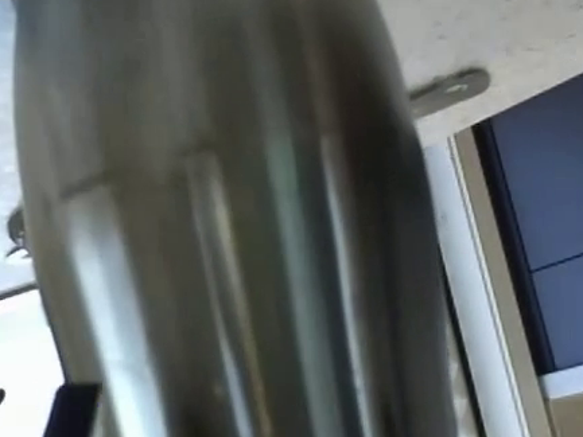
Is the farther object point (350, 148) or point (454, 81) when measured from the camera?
point (454, 81)

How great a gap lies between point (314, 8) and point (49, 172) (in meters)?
0.060

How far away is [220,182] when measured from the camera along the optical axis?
0.590 ft

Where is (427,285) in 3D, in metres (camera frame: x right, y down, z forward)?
(0.026, 0.013, 0.199)

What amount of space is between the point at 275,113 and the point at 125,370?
0.055m

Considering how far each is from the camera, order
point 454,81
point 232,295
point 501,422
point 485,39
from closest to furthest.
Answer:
point 232,295, point 485,39, point 454,81, point 501,422

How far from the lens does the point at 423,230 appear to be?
201 millimetres

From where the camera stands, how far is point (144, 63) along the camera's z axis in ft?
0.606

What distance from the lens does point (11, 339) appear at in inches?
19.04

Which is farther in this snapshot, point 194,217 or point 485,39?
point 485,39

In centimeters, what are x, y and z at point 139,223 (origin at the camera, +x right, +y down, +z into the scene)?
(-2.8, 0.1, 17.9)

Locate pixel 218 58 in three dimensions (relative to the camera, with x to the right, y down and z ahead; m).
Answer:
(-0.014, -0.030, 0.185)

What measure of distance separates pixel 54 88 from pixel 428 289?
0.083m

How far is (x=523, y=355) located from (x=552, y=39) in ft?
3.737

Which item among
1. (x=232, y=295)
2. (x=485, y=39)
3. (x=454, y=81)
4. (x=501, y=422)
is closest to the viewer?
(x=232, y=295)

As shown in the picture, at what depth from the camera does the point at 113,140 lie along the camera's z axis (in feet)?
0.597

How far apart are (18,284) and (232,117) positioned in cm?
25.1

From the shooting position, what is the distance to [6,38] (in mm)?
227

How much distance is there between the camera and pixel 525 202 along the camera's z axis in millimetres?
1442

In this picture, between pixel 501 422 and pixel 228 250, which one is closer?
pixel 228 250

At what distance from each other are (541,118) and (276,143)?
131.6 centimetres

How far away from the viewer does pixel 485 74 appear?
0.302 metres

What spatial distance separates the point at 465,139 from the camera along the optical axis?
1480 millimetres
